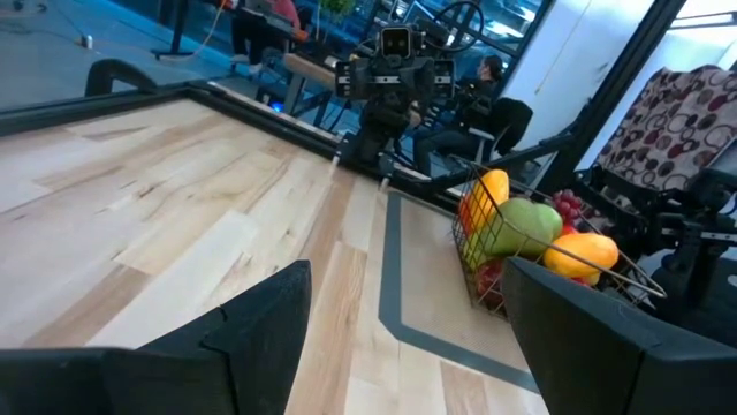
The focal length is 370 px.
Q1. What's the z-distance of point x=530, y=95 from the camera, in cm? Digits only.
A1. 417.8

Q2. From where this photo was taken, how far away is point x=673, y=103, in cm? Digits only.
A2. 88.3

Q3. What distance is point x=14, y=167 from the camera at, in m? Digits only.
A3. 0.347

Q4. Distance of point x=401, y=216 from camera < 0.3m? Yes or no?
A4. no

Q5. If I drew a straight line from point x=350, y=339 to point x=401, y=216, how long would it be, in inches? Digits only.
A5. 12.9

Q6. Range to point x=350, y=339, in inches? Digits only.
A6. 13.2

